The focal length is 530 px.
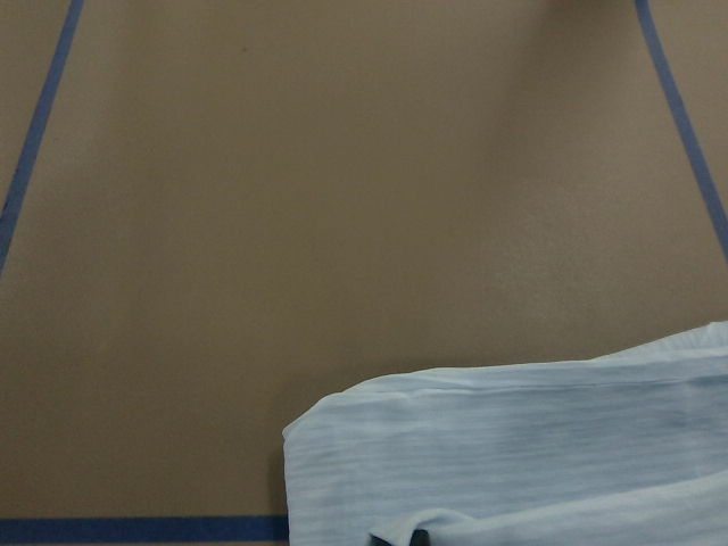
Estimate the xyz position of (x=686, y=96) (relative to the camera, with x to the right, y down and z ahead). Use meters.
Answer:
(0.210, -0.117, 0.343)

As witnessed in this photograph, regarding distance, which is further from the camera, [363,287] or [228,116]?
[228,116]

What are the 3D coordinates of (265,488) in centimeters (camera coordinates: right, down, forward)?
(-4.4, 9.5, 23.7)

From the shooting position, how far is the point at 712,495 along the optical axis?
0.23m

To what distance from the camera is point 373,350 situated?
0.871ft

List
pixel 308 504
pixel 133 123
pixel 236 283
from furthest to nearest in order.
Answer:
pixel 133 123
pixel 236 283
pixel 308 504

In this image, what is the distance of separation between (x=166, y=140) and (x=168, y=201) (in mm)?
45

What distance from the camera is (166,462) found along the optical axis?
0.24 m

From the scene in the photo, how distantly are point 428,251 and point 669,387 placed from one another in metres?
0.14

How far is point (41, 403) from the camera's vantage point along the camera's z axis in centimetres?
25.2

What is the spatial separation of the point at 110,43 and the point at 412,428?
0.32 metres

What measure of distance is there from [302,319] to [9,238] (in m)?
0.17

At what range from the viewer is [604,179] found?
314 mm

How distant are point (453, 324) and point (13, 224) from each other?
24.8 centimetres

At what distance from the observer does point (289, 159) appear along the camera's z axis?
0.32 meters

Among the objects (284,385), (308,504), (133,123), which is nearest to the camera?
(308,504)

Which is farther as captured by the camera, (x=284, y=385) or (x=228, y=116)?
(x=228, y=116)

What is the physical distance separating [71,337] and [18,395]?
3.5 cm

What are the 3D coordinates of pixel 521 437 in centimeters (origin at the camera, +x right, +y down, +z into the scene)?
(7.2, 7.4, 24.4)

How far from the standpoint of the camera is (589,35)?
0.37 meters

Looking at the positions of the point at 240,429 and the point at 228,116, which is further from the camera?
the point at 228,116

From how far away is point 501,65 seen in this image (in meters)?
0.35

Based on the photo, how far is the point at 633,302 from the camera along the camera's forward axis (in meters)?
0.28
